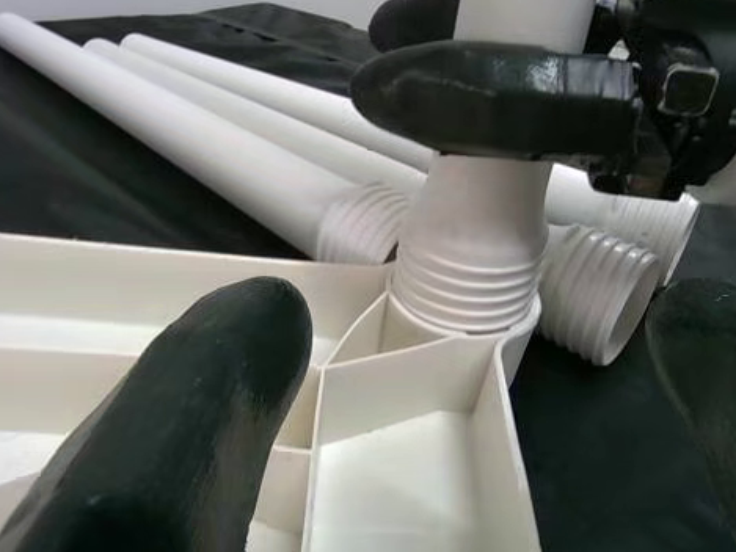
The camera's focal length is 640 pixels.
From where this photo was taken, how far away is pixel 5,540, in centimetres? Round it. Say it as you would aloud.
Six centimetres.

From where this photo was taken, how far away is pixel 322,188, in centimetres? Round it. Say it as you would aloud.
Twenty-seven centimetres.

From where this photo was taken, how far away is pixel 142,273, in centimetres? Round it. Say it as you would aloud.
Twenty-three centimetres.

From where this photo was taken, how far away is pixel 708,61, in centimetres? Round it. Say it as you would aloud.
Fourteen centimetres.

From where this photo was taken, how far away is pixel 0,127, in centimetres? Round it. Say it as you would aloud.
Thirty-six centimetres.

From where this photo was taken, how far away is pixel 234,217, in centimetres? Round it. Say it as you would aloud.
Thirty centimetres.

